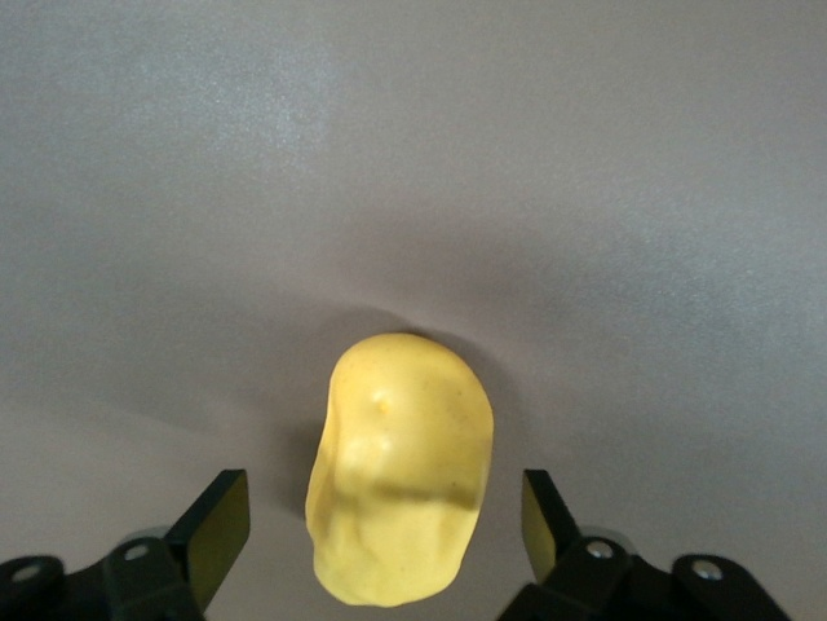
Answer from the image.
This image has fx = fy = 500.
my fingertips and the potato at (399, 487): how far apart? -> 3.0 cm
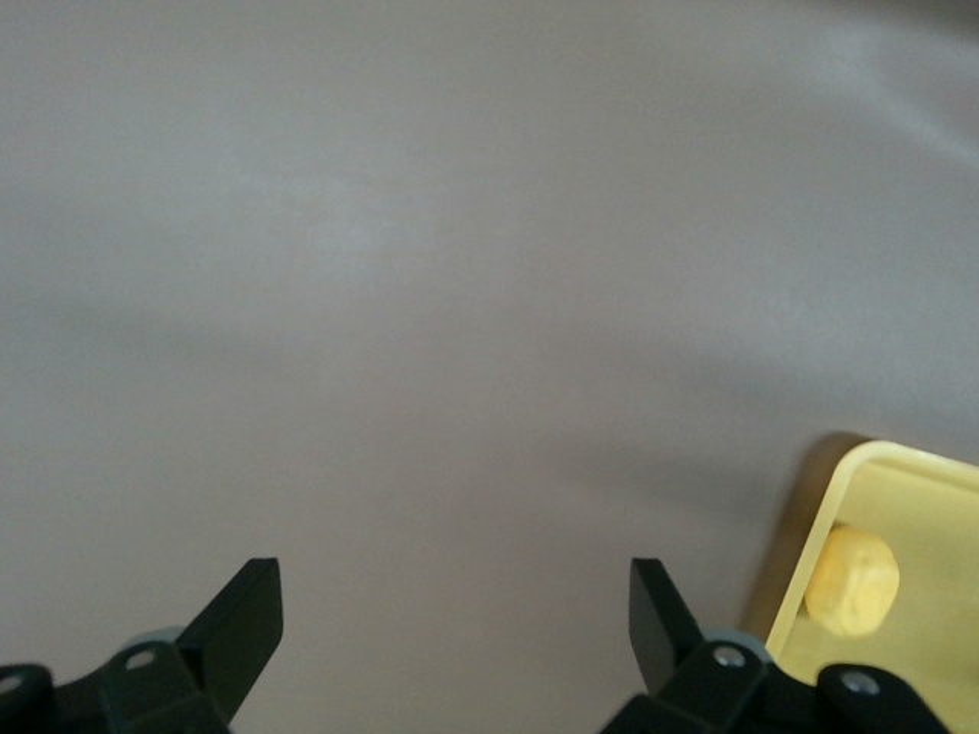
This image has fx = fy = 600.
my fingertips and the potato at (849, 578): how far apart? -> 44.6 cm
